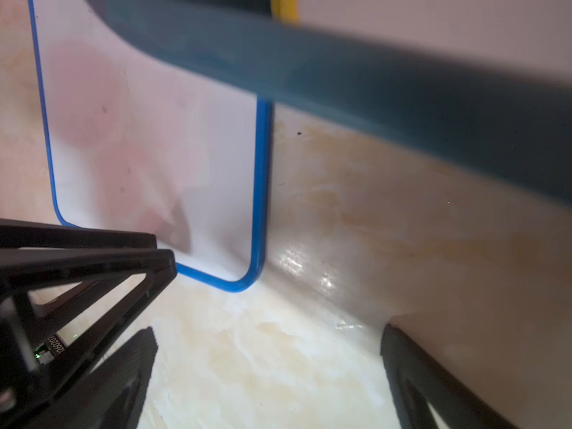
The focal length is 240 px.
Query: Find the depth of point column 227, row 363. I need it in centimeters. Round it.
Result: 14
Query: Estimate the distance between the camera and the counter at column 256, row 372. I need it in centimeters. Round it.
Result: 13
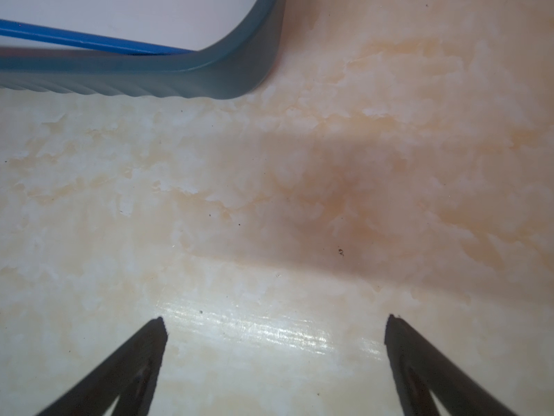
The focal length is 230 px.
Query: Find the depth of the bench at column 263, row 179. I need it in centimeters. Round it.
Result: 18
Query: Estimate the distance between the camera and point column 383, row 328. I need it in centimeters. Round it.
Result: 16
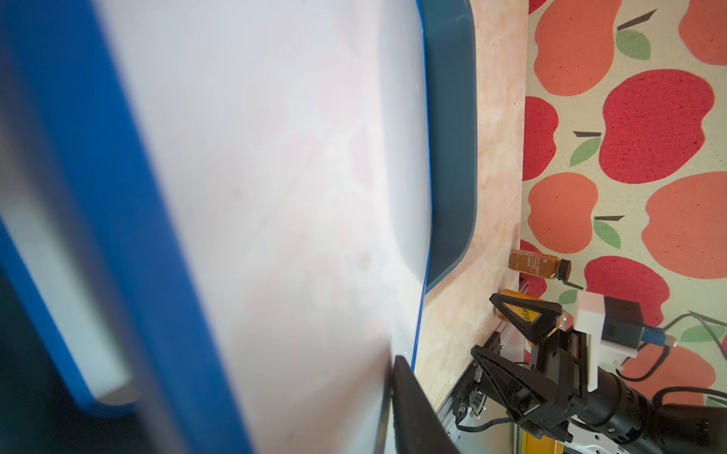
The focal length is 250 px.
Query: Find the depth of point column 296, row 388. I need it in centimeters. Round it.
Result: 12
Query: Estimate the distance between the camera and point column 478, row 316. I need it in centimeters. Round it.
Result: 50
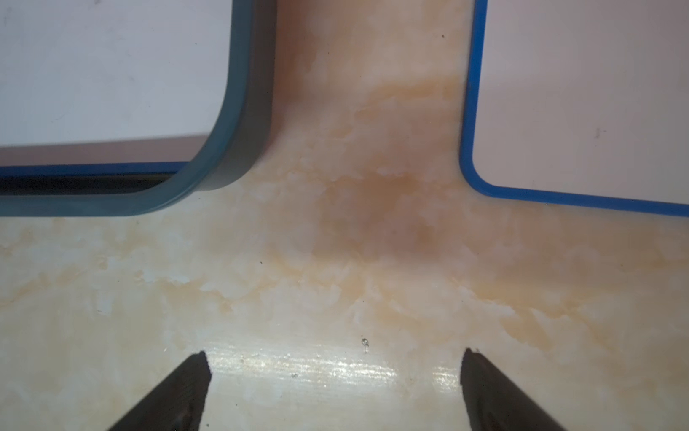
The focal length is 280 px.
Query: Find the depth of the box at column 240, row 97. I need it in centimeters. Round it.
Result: 10
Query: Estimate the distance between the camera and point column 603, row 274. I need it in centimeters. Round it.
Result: 16
